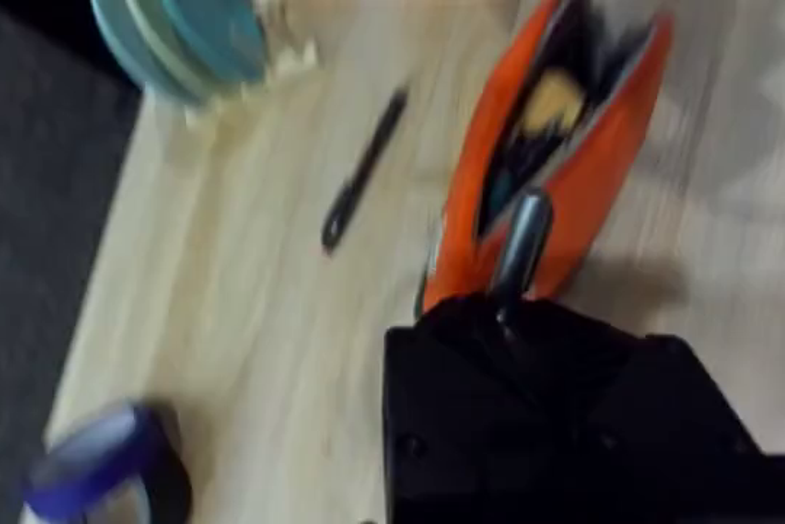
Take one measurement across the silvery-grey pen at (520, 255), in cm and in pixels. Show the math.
Real span ~ 1.2 cm
Edge pixels: (504, 250), (537, 260)
Span in pixels = sqrt((537 - 504)**2 + (260 - 250)**2) = 34 px
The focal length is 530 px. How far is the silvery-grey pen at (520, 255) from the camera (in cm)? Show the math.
Distance = focal length * real span / span in pixels = 530 * 1.2 / 34 = 18.7 cm
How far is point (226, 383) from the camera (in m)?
0.426
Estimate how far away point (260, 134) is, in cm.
44.3
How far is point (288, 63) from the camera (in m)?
0.421
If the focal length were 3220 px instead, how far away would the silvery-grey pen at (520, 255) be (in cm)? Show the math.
Distance = focal length * real span / span in pixels = 3220 * 1.2 / 34 = 113.6 cm
